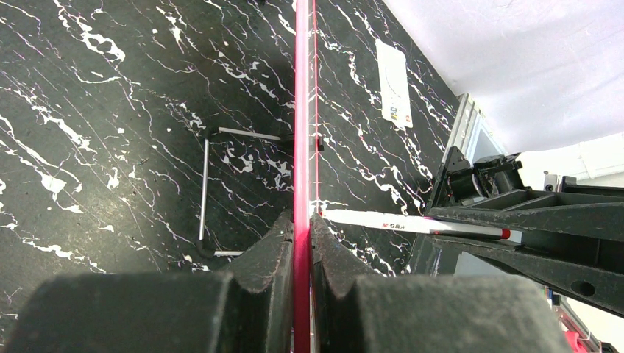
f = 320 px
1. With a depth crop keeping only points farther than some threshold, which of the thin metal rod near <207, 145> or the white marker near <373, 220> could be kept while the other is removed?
the thin metal rod
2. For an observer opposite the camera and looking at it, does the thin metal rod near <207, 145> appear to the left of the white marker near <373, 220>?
no
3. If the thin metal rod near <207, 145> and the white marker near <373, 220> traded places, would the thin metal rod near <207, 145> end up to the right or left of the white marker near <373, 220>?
right
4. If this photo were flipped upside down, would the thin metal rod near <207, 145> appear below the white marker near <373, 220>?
yes
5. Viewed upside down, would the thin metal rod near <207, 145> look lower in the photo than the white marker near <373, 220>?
yes
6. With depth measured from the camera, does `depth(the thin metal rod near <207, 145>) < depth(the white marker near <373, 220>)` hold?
no
